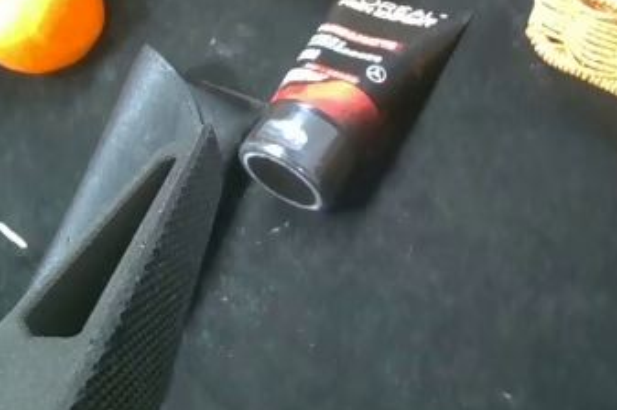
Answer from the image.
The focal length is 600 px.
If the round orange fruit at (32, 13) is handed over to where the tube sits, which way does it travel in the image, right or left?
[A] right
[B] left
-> [A]
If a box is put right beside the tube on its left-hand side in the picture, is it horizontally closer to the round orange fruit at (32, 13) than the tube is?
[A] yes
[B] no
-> [A]
